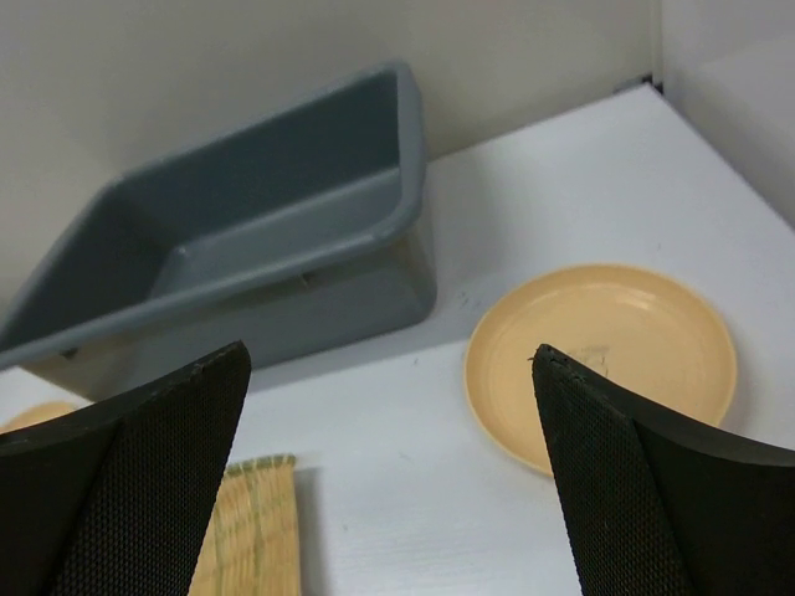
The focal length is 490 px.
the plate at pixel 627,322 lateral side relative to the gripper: Right
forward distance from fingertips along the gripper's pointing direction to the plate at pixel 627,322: 16.6 cm
